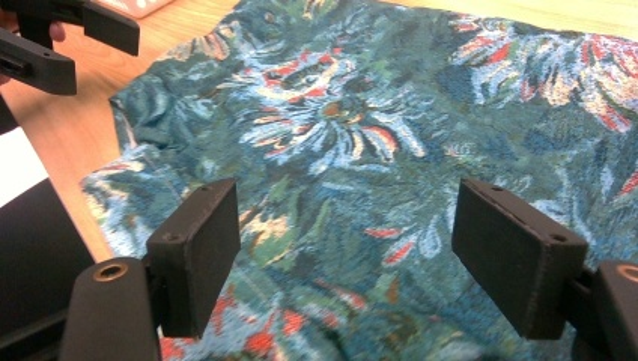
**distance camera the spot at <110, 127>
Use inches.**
9 inches

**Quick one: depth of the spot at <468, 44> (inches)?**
6 inches

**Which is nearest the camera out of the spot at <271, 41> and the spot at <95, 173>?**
the spot at <95, 173>

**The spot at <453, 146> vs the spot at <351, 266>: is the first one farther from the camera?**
yes

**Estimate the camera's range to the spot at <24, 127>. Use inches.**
10 inches

